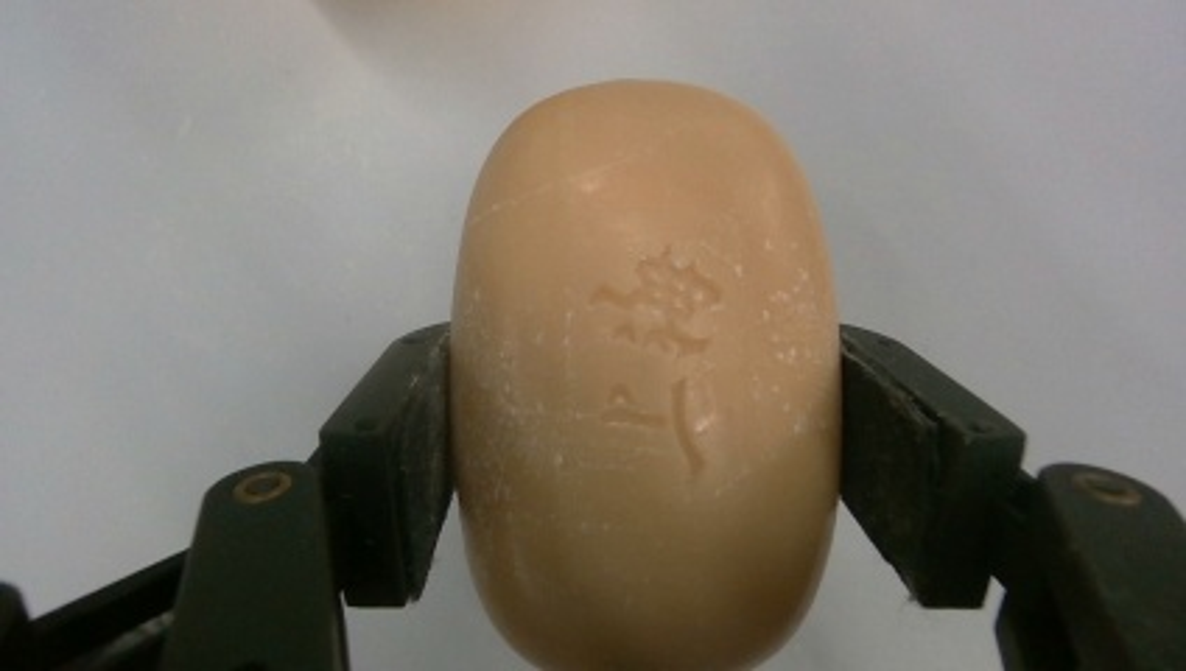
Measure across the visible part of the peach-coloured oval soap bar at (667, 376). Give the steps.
True size ≈ 5.0 cm
Opposite edges: (451, 376), (837, 376)
Apparent size = 837 − 451 = 386 px
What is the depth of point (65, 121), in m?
0.157
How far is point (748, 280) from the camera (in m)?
0.073
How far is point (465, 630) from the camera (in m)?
0.141
